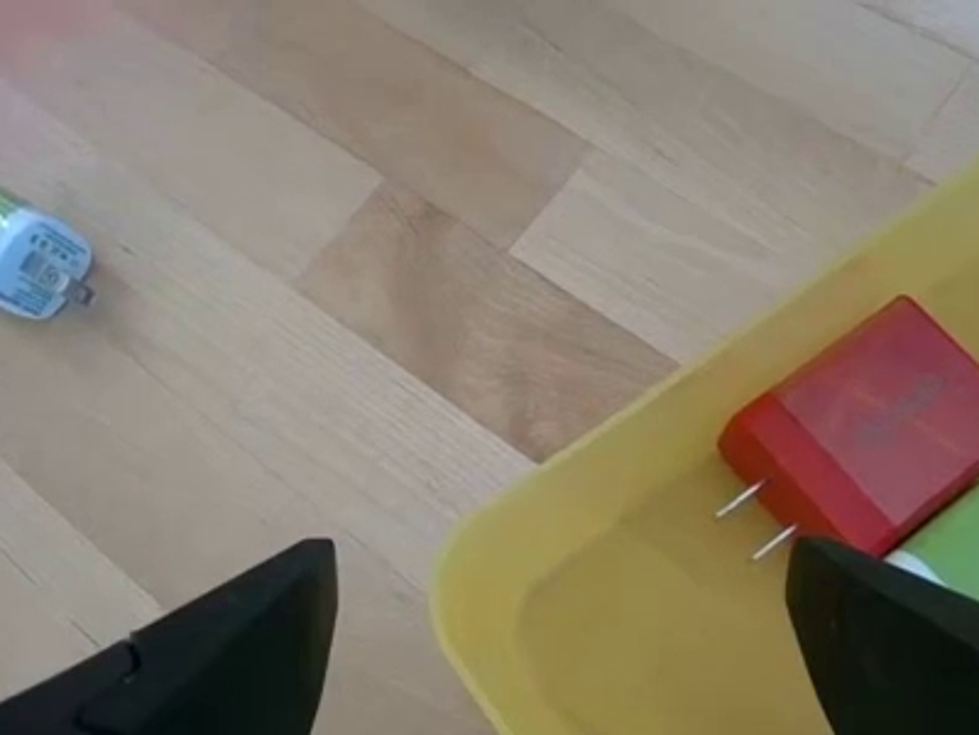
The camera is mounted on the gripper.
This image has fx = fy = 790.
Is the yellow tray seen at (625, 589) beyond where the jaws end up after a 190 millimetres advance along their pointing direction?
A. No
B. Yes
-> A.
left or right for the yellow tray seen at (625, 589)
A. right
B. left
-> A.
